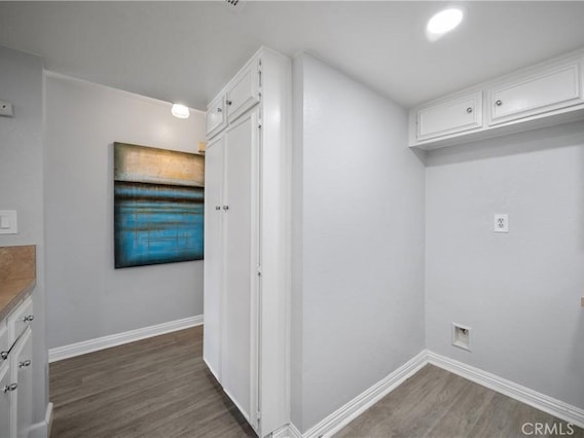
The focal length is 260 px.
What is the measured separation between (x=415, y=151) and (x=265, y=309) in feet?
6.08

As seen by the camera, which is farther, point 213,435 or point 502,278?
point 502,278

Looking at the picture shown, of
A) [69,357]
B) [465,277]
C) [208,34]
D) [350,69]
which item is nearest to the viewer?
[208,34]

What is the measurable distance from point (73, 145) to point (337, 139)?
254cm

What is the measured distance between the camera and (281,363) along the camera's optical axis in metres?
1.56

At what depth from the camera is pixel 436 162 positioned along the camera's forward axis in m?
2.30

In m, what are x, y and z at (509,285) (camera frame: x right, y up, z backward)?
(1.64, -0.50, -1.88)

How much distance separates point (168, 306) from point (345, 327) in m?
2.26

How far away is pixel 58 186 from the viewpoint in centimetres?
252

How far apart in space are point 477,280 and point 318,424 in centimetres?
161

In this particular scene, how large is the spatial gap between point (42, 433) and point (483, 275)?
3.10m

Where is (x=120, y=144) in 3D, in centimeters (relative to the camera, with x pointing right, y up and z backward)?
(-173, 76, -274)

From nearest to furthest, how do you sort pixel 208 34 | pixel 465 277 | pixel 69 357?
1. pixel 208 34
2. pixel 465 277
3. pixel 69 357

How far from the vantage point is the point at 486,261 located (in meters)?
2.00

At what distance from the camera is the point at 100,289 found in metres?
2.70

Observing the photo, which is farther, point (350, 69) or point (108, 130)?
point (108, 130)

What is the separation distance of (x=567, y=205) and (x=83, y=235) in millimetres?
3963

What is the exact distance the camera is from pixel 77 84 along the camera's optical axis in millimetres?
2584

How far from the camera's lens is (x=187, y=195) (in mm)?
3144

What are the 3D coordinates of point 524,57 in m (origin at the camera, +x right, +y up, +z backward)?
(1.40, 0.97, -1.50)

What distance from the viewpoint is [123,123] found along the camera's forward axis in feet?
9.23

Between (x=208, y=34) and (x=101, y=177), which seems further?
(x=101, y=177)

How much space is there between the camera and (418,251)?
7.52 feet
